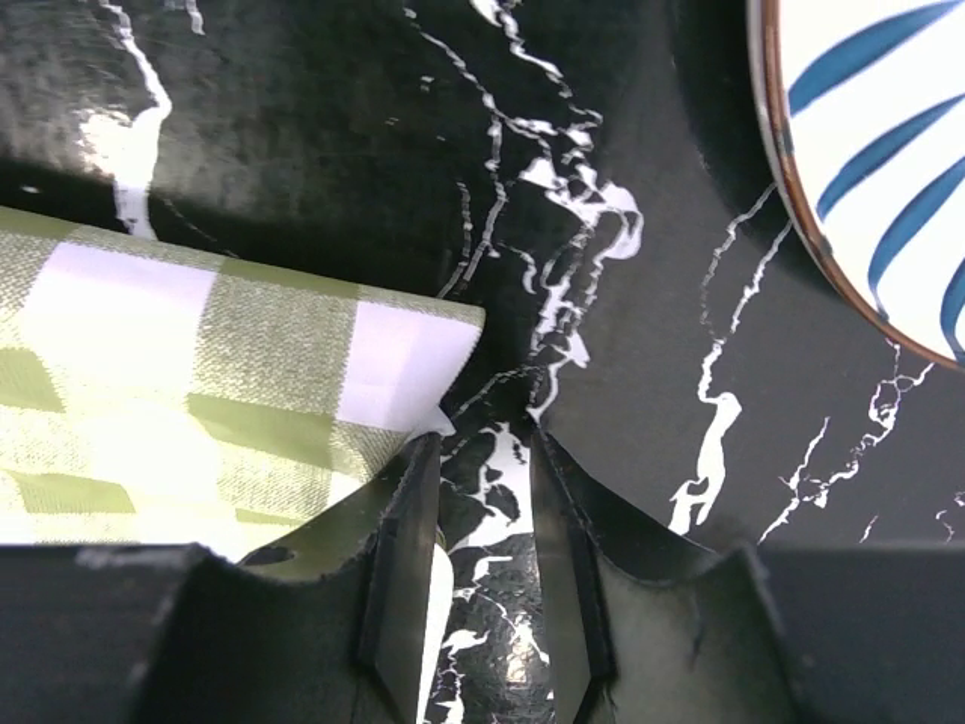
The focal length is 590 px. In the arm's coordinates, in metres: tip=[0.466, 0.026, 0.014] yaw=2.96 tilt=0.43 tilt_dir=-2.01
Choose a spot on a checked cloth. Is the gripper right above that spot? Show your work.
Checked cloth: at (196, 395)
Where the gripper would land: (479, 435)
Offset right in the image ≈ -0.057 m
Offset up in the image ≈ 0.029 m
Image right, in the arm's axes = (cos(yaw), sin(yaw)) = (cos(2.96), sin(2.96)) = (-0.984, 0.181)
Image up, in the arm's axes = (-sin(yaw), cos(yaw)) = (-0.181, -0.984)
Move = offset right × image right + offset up × image up = -0.057 × (-0.984, 0.181) + 0.029 × (-0.181, -0.984) = (0.051, -0.039) m
Goal = tip + move = (0.466, 0.026) + (0.051, -0.039) = (0.517, -0.013) m
Distance to move = √(0.051² + (-0.039)²) = 0.064 m
Lined up (within 0.02 m)? 0.064 ≥ 0.02, so no
